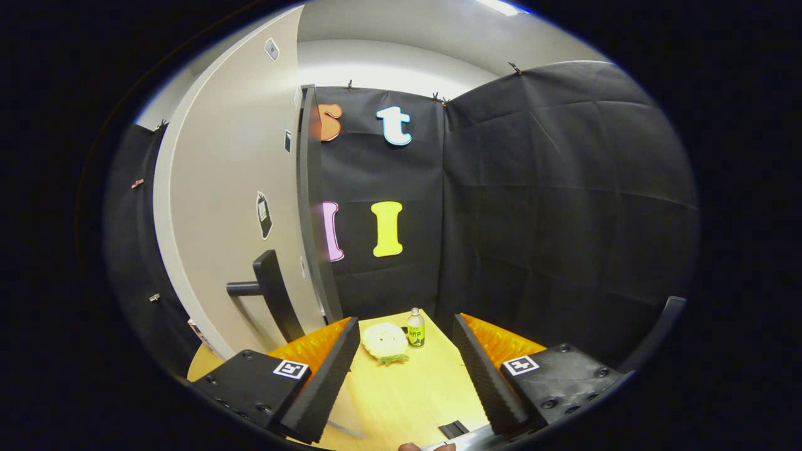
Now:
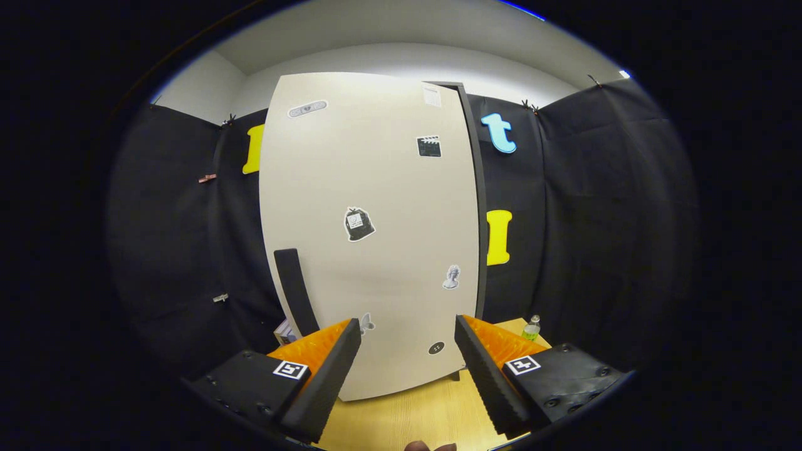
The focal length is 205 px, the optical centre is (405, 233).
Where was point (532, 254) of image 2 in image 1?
[431, 245]
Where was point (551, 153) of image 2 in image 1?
[452, 144]
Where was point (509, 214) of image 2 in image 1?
[399, 205]
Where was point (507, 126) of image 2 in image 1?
[406, 119]
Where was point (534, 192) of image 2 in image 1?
[429, 183]
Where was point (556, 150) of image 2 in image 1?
[458, 139]
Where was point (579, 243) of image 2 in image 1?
[478, 234]
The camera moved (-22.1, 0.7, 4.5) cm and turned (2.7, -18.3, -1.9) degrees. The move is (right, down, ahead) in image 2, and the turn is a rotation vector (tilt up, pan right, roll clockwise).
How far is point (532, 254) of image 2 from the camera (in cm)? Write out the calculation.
Same point in image 1: (431, 245)
Lens distortion: too large to triangulate
Depth by eye ≈ 93.2 cm
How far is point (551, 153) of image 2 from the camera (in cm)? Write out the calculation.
Same point in image 1: (452, 144)
Lens distortion: too large to triangulate
Depth by eye ≈ 82.2 cm
